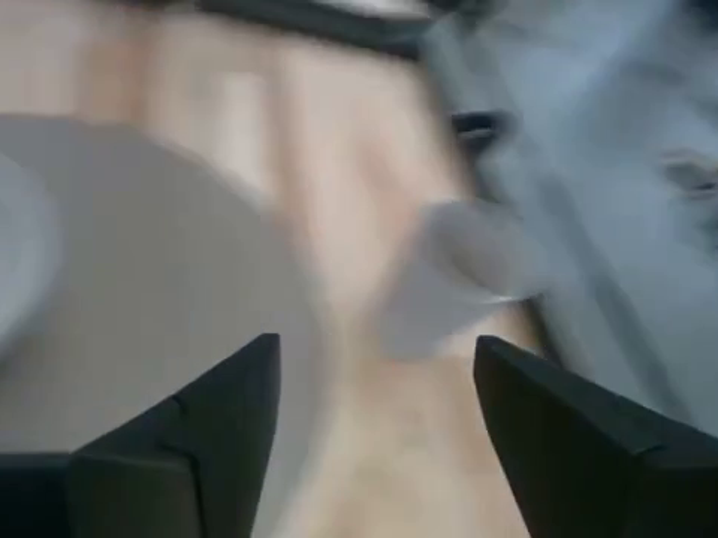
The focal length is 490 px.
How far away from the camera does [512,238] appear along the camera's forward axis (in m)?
0.341

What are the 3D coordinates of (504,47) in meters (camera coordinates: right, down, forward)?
(0.882, -1.350, 2.991)

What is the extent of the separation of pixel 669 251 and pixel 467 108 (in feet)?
6.857

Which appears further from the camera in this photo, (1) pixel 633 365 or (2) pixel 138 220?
(1) pixel 633 365

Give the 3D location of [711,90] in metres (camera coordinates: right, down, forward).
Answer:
(2.595, -1.319, 3.699)

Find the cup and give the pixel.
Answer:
[467, 277]

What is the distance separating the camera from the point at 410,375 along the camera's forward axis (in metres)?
0.370

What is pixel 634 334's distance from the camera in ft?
6.114

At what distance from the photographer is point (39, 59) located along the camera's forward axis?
0.425 metres

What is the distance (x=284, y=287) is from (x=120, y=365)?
0.130 metres

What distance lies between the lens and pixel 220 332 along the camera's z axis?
332 mm

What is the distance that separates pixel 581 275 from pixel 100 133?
6.346 ft

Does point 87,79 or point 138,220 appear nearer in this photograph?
point 138,220

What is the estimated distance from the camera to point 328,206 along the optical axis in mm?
447

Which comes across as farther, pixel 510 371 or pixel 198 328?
pixel 198 328

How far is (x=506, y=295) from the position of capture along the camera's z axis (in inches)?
12.81

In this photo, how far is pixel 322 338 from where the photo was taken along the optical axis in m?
0.360

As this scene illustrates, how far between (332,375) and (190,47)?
0.397 metres
